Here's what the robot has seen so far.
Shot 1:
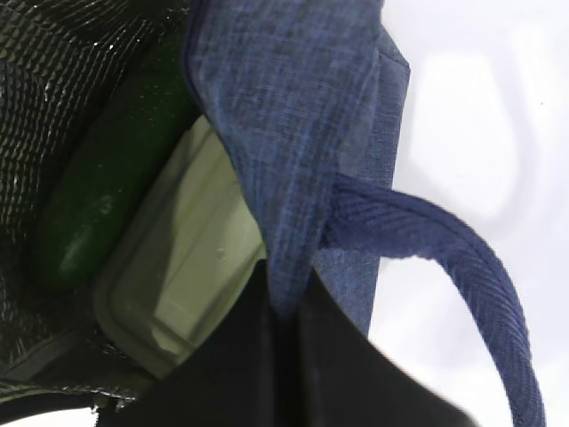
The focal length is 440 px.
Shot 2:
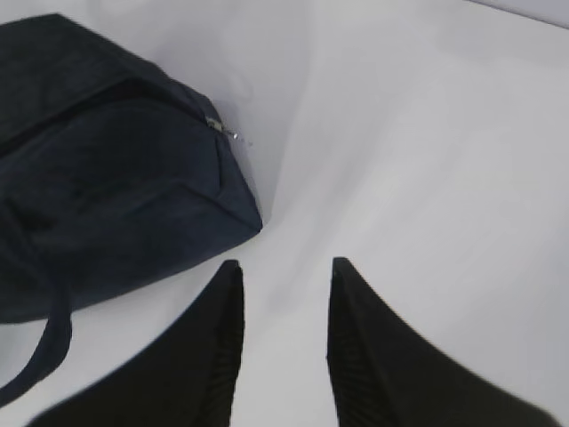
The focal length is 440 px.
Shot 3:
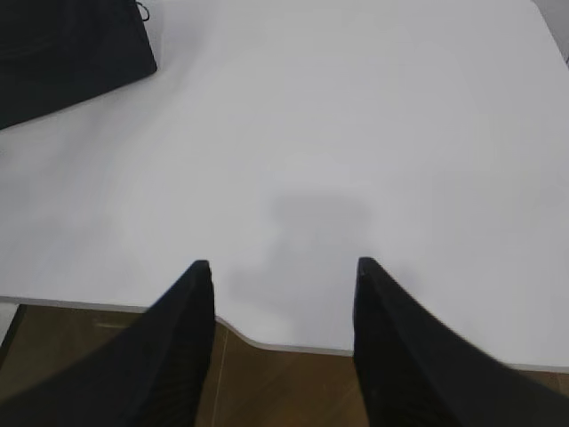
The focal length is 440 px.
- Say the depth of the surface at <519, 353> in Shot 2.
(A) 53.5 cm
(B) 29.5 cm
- (B)
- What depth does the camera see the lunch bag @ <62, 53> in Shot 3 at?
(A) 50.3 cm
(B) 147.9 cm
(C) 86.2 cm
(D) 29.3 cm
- (A)
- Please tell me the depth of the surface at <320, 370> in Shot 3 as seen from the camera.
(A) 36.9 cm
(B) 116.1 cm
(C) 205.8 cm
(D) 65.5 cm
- (B)
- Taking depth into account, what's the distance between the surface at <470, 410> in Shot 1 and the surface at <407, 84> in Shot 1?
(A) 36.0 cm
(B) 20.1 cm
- (B)
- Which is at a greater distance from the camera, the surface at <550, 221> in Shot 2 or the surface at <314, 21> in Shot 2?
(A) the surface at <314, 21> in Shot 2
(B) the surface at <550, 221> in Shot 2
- (A)
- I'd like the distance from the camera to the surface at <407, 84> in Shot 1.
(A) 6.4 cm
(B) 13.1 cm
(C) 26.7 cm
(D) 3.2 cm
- (C)
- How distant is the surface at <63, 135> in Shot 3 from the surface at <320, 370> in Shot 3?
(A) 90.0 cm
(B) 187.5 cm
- (A)
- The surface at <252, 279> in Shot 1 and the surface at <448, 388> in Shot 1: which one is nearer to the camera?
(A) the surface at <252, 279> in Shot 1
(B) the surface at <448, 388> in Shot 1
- (A)
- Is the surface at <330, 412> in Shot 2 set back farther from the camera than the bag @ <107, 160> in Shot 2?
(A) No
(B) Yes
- (B)
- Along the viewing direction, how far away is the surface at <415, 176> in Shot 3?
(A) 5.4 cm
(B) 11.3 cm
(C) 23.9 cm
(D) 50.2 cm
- (D)
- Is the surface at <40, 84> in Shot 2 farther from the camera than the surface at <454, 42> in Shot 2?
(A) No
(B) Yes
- (A)
